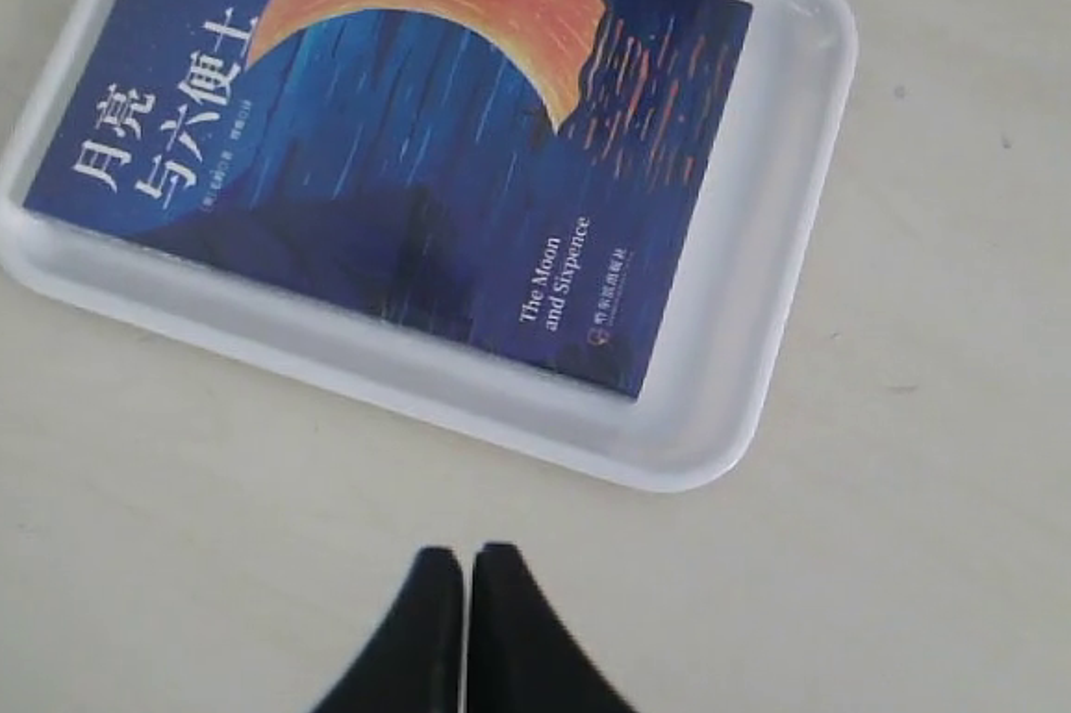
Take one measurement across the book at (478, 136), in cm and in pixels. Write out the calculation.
Actual size ≈ 21.4 cm
Edge pixels: (103, 25), (695, 201)
Apparent size = √((695 - 103)² + (201 - 25)²) = 618 px
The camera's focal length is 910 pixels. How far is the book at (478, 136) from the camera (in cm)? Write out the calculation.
Distance from the camera = focal length · actual size / apparent size = 910 · 21.4 / 618 = 31.5 cm
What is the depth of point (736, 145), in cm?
31.9
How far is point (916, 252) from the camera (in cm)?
31.3
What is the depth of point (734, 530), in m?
0.291
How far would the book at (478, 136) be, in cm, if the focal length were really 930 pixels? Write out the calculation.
Distance from the camera = focal length · actual size / apparent size = 930 · 21.4 / 618 = 32.2 cm
